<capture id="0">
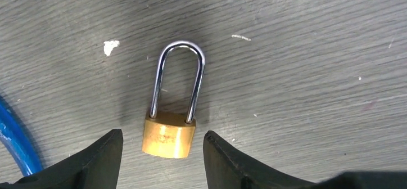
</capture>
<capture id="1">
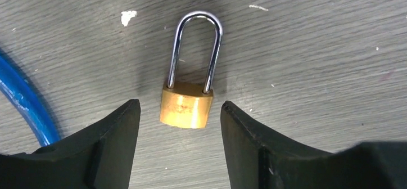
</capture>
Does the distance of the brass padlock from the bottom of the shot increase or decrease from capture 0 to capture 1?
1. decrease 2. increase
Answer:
2.
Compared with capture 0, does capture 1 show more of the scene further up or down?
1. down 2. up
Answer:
1.
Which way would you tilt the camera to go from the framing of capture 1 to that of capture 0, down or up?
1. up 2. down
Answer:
1.
